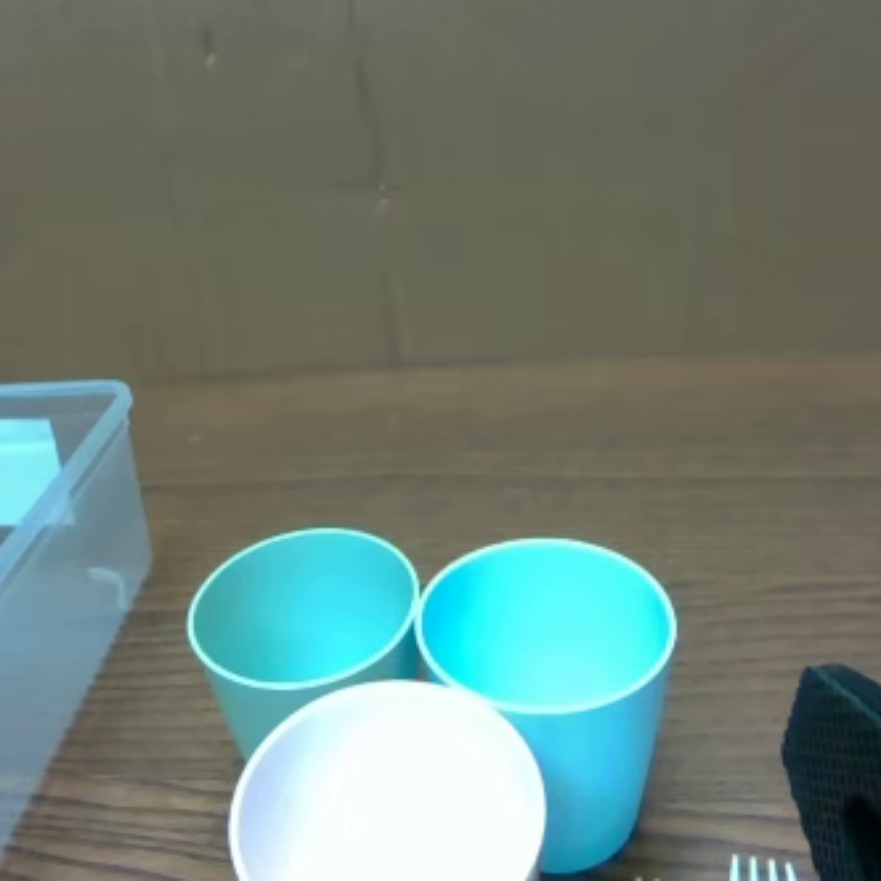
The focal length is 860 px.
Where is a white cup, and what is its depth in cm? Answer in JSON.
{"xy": [388, 789], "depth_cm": 22.3}
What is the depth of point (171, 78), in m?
0.568
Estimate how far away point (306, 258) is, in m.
0.612
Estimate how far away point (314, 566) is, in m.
0.313
